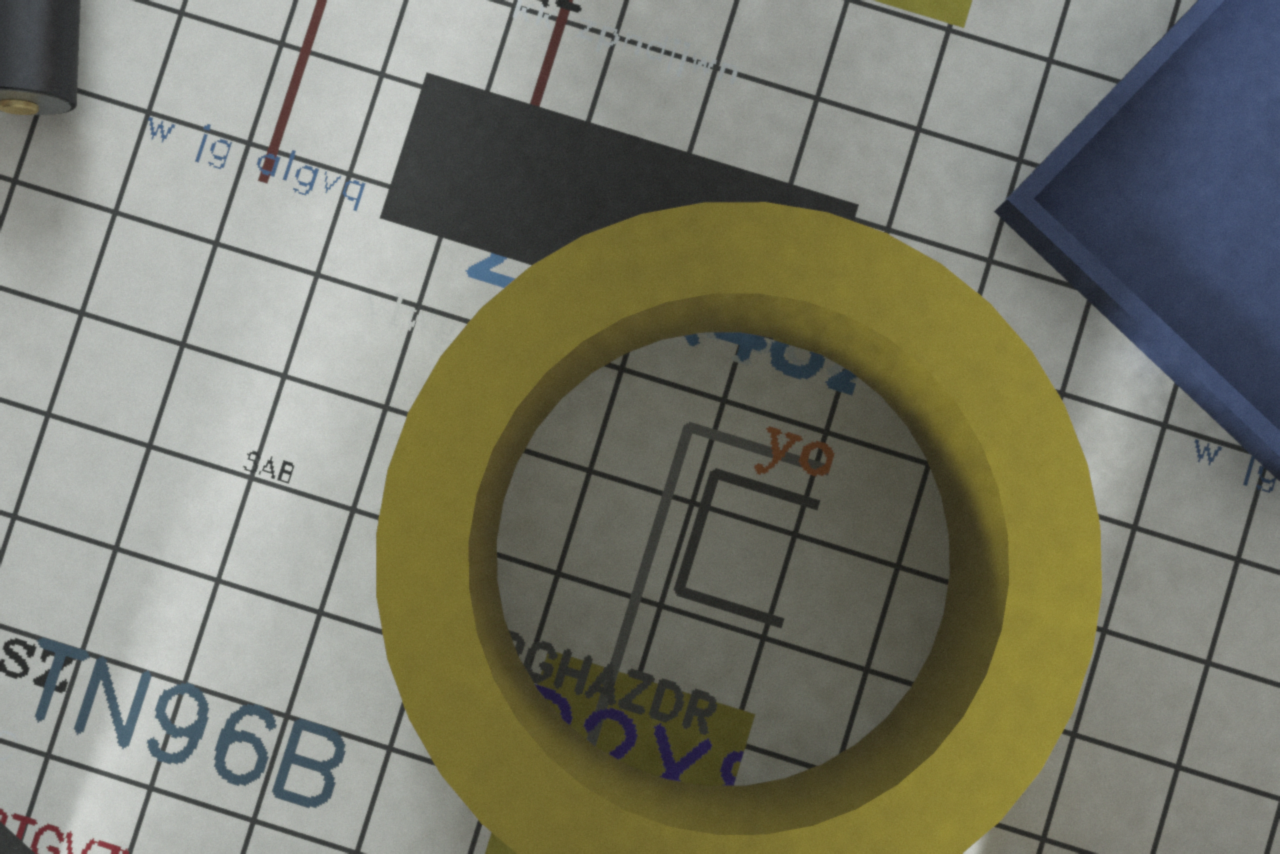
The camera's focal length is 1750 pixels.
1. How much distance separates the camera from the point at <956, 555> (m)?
0.287 metres.
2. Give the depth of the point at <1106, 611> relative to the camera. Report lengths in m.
0.293 metres.
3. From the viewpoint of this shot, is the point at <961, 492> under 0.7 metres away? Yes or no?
Yes.
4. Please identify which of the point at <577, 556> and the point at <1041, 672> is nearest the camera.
The point at <1041, 672>.
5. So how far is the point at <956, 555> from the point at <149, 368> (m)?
0.138 metres.
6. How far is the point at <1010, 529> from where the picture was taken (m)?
0.246 metres.
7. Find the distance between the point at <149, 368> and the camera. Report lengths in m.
0.296 metres.
